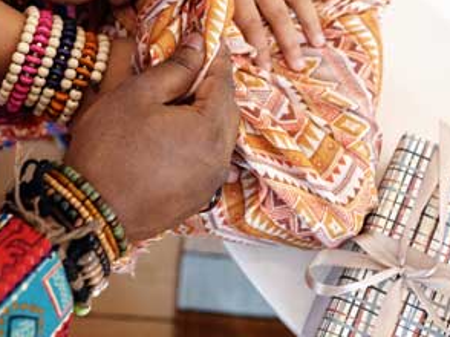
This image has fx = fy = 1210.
Query: How far apart, point to point, are the beaded bracelet at (x=74, y=219) and the pink beaded bracelet at (x=31, y=60) in cm? Format: JSON
Result: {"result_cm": 11.9}
Query: How far apart, point to point, are the spot at (x=65, y=72) and the spot at (x=9, y=25) in cm? Format: JSON
Result: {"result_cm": 4.8}
Query: How far apart, point to point, are the spot at (x=332, y=196) and the spot at (x=26, y=187) in cm? Format: JSON
Result: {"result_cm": 20.0}
Query: camera to the pink beaded bracelet at (x=31, y=60) distance pls
(Unit: cm) Format: JSON
Result: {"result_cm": 79.1}
Query: Guess how far the spot at (x=9, y=25) is from the lens. (Unit: cm) Format: JSON
Result: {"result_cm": 79.7}
Query: Less than 92 centimeters from the camera: is that where the beaded bracelet at (x=74, y=219) is? Format: JSON
Result: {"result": true}
